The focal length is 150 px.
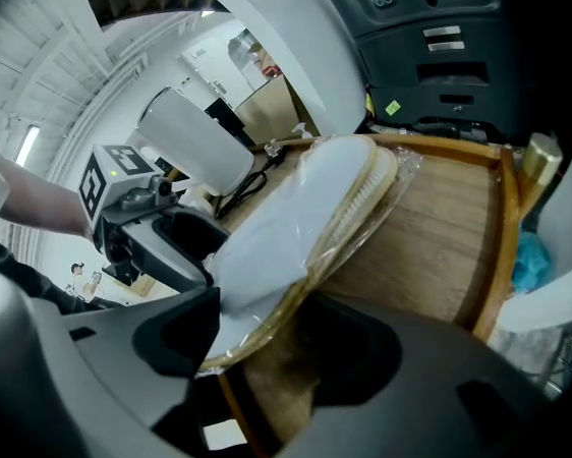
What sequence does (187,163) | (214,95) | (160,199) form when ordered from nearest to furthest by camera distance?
1. (160,199)
2. (187,163)
3. (214,95)

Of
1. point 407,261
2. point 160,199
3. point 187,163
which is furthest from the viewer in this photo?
point 187,163

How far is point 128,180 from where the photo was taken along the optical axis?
3.86 inches

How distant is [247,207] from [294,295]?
0.203 metres

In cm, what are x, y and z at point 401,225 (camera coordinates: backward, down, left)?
(-10.5, -0.2, -8.8)

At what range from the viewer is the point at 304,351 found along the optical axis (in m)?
0.101

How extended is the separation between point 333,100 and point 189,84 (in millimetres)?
3031

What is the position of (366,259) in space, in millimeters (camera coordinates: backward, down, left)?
(-111, 23, -61)

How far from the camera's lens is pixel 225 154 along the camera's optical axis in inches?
11.82

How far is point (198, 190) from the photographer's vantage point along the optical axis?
31.2 centimetres

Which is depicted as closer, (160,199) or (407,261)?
(407,261)

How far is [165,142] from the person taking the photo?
0.223 m

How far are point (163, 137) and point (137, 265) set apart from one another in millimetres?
261

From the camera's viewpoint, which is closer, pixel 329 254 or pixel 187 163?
pixel 329 254

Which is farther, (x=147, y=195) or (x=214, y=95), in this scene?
(x=214, y=95)

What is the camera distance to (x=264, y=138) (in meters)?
0.787

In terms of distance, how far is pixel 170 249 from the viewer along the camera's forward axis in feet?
0.354

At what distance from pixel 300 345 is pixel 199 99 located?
340.6 cm

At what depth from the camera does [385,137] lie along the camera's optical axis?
13.3 cm

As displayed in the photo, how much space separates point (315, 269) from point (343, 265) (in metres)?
0.042

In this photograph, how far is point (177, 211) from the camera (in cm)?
16.3

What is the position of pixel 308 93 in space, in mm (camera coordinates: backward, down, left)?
(-444, -489, -97)

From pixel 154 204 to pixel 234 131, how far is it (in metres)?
0.525
